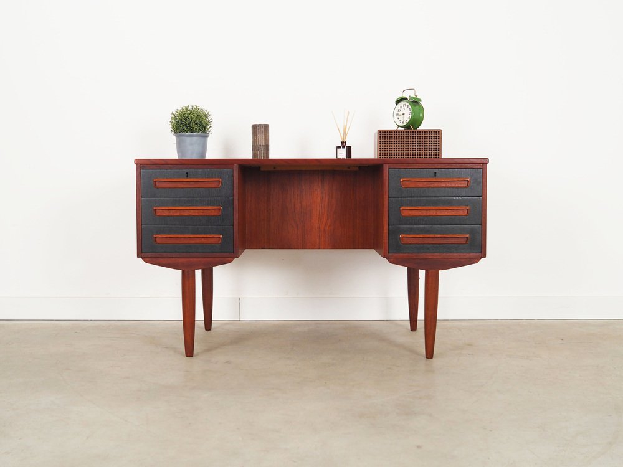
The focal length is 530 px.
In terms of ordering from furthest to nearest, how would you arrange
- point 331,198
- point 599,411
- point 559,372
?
point 331,198 > point 559,372 > point 599,411

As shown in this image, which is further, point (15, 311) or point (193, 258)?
point (15, 311)

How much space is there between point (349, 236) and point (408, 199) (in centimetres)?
48

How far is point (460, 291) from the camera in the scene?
279cm

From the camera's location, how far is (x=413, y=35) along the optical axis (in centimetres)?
271

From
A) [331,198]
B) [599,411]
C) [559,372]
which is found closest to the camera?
[599,411]

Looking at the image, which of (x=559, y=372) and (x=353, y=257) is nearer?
(x=559, y=372)

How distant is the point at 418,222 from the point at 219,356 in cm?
97

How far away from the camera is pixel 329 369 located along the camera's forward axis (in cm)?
202

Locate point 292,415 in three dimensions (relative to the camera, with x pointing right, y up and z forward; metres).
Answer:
(-0.06, -0.55, 1.60)

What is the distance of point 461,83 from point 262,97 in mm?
1020

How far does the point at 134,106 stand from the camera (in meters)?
2.72

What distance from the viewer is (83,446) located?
1.41 metres

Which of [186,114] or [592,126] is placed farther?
[592,126]

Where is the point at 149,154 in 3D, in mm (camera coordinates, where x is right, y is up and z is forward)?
(-835, 406, 2740)

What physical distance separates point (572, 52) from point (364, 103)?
1094 millimetres

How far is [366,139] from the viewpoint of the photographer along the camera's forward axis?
272cm

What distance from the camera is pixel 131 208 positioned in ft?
9.05

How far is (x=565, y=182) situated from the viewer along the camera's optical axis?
276cm

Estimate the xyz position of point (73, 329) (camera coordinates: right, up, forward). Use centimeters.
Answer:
(-116, -47, 259)

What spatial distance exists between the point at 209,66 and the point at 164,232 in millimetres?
1063

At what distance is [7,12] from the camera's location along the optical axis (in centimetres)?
270

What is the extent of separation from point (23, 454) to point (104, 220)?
1581mm
